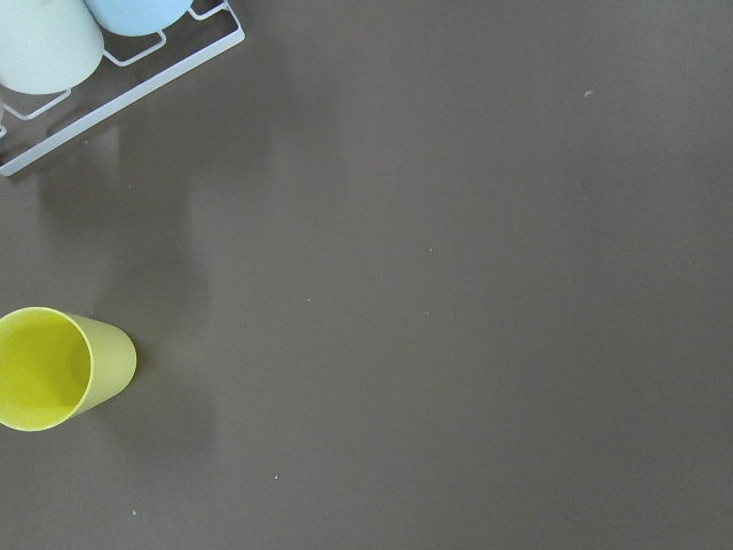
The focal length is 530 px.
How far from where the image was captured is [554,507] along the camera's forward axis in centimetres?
38.9

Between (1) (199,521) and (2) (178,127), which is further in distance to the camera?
(2) (178,127)

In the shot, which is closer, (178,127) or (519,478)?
(519,478)

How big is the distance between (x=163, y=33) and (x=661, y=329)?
445 millimetres

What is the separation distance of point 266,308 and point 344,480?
0.141 meters

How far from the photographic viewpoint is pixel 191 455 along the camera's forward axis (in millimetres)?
399

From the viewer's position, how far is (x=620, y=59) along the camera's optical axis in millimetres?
419

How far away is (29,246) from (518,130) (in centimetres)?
39.4

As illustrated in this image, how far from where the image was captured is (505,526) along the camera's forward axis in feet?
1.274

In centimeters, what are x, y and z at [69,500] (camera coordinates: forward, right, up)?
(39.8, -22.4, -16.8)

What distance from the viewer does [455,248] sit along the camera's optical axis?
0.408m

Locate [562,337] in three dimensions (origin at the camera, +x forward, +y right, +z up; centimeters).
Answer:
(39.9, 14.7, -4.5)

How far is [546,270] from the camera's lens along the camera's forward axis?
404mm

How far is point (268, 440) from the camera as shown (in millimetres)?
398

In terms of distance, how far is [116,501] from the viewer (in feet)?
1.303

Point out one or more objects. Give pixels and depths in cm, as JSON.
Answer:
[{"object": "yellow cup", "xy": [46, 367], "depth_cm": 38.2}]

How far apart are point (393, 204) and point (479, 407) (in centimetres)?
16.7
